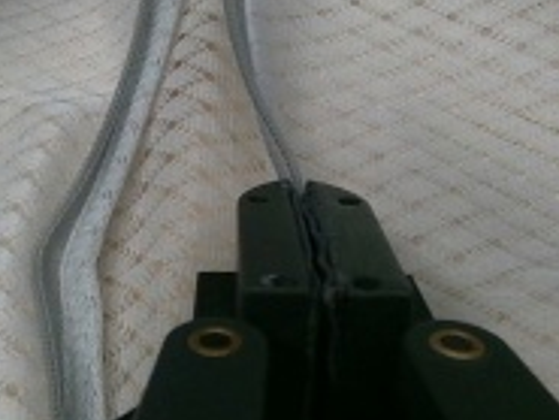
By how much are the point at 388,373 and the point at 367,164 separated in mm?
56

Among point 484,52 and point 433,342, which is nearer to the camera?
point 433,342

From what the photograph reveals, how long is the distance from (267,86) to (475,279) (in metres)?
0.054

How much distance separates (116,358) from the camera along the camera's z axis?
0.106 m

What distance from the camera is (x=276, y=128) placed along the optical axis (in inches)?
5.03

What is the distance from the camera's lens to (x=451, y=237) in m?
0.121

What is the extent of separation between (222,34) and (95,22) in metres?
0.030

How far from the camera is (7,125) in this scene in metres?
0.128

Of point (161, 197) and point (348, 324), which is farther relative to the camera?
point (161, 197)

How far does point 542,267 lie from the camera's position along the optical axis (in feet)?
0.390

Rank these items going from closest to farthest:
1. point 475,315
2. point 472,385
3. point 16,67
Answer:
point 472,385, point 475,315, point 16,67

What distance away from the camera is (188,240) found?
0.115 meters

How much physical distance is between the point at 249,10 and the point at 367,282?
8.0cm

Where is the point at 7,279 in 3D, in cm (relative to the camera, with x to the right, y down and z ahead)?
(-4.8, 1.2, 11.2)

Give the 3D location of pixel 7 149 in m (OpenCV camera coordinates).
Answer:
(-0.053, -0.012, 0.125)

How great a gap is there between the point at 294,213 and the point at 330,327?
2.1cm

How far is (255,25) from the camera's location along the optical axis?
0.449 feet

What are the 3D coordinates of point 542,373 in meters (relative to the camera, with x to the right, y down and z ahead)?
(0.042, 0.026, 0.110)

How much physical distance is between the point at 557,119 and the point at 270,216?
7.3 cm

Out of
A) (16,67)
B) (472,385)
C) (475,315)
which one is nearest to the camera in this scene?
(472,385)

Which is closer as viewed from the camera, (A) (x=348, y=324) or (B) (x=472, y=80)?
(A) (x=348, y=324)

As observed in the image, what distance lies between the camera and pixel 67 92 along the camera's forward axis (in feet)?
0.433

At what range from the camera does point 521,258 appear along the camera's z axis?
120 mm
